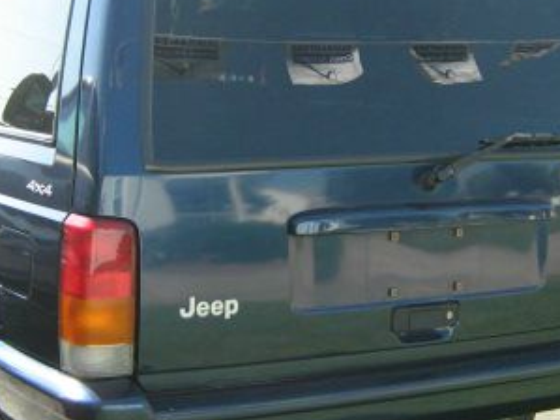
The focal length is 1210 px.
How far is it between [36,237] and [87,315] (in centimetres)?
30

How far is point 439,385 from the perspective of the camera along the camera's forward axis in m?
3.28

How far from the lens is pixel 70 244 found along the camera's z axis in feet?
9.50

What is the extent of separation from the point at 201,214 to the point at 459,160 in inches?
31.3

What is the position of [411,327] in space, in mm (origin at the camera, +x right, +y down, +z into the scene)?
(355, 317, 3289)

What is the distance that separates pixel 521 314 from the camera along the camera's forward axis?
348 centimetres

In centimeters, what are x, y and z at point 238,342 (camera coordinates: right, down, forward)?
(-10, 33, 303)

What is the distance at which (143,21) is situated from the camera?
2.98m

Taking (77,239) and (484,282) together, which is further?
(484,282)

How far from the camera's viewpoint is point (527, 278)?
3.48 meters

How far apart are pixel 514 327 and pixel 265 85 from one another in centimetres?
103

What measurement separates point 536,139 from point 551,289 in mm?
436

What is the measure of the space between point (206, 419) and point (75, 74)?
0.91m

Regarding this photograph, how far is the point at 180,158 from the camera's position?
2.95 m

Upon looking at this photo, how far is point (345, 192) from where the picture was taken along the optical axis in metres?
3.17

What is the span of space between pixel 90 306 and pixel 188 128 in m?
0.50

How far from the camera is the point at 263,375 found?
121 inches

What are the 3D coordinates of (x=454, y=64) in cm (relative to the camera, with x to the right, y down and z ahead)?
(50, -41, 347)

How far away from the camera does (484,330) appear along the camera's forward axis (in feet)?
11.2
